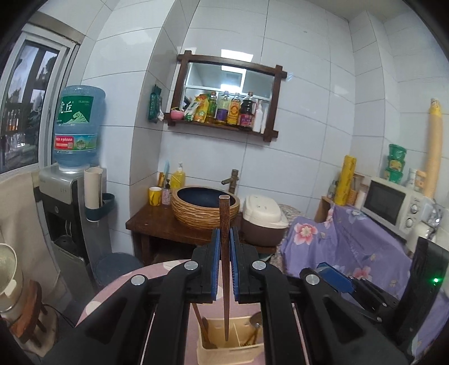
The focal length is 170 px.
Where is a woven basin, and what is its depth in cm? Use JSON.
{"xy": [187, 207], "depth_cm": 80.0}
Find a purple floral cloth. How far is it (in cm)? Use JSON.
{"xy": [351, 242], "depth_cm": 79.0}
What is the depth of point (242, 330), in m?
0.265
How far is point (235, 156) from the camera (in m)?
1.162
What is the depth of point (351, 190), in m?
0.996
